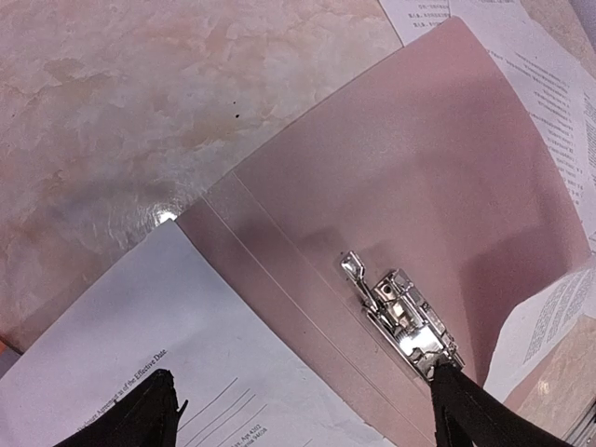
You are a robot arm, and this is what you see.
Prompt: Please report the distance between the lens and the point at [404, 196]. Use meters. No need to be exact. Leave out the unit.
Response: 0.19

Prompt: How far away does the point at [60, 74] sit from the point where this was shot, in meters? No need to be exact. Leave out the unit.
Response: 0.15

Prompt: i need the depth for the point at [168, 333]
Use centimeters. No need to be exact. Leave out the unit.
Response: 15

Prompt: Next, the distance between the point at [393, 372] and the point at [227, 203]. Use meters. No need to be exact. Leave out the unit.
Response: 0.14

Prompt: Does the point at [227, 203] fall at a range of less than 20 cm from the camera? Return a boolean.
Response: True

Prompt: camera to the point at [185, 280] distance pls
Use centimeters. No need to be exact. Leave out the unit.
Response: 16

